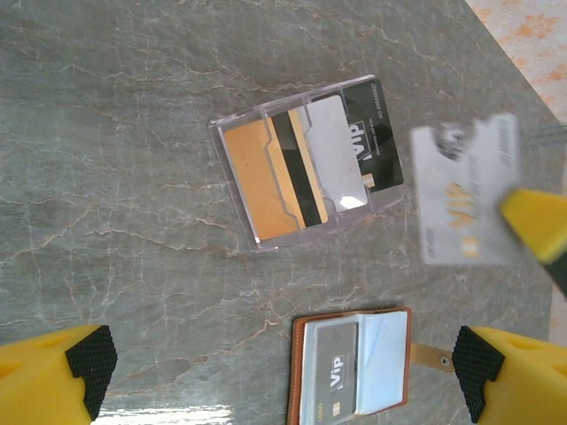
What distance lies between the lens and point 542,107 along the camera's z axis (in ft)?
2.116

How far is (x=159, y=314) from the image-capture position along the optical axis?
0.767ft

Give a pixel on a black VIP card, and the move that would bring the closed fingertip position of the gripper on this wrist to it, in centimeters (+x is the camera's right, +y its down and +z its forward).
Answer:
(332, 373), offset (4.7, 10.8, 21.7)

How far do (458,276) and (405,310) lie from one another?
13.4cm

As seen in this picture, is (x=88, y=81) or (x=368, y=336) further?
(x=368, y=336)

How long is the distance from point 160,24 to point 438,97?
0.348 meters

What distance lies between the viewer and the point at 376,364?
0.345 meters

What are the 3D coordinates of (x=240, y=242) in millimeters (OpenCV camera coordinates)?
(-30, 22, 270)

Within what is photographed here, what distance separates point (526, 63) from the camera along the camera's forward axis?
589 millimetres

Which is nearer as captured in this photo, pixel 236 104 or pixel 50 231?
pixel 50 231

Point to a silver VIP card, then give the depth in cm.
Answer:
[465,204], 20.5 cm

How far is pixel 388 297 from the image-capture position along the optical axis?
376mm

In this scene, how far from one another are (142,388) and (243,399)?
0.082m

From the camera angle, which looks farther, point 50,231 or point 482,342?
point 50,231

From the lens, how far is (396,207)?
38.5cm

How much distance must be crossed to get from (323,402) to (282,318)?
86 mm

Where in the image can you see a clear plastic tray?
(257, 243)

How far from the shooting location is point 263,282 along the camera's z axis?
28.2cm

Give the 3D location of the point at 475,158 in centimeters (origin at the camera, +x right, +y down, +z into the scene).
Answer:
(11.3, -3.2, 19.9)

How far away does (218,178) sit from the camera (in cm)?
25.9
